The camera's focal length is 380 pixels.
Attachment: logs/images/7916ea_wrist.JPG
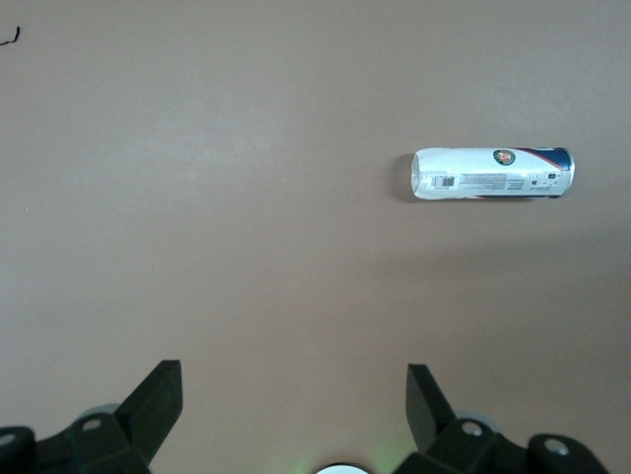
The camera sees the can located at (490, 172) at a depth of 52.8 cm.
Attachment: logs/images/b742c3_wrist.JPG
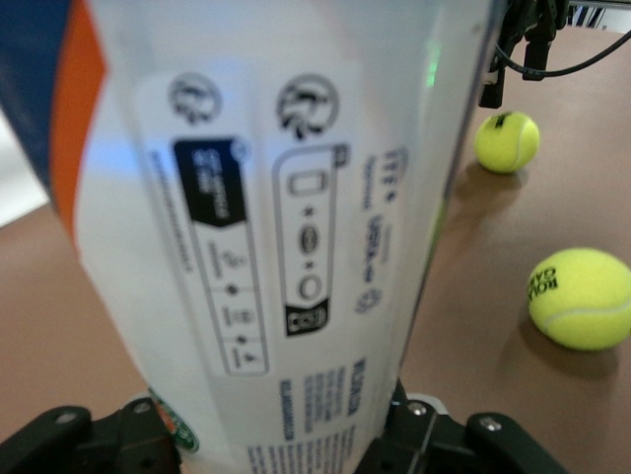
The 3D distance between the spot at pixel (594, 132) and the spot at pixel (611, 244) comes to 25.0 cm.
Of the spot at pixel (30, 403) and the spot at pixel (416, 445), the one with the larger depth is the spot at pixel (30, 403).
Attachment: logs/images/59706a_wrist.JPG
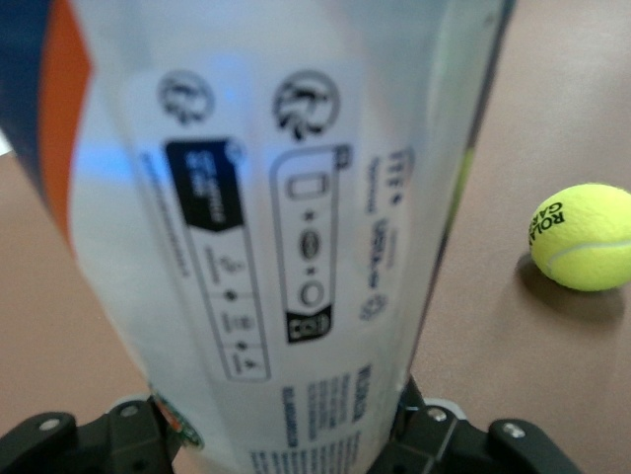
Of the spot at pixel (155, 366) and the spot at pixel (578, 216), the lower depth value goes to the spot at pixel (155, 366).
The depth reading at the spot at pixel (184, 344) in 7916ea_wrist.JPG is 67.4 cm.
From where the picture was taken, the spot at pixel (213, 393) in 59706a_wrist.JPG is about 7.2 cm away.
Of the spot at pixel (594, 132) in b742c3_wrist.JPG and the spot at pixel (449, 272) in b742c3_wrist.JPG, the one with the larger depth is the spot at pixel (594, 132) in b742c3_wrist.JPG.
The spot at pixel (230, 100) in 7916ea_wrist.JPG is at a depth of 59.5 cm.
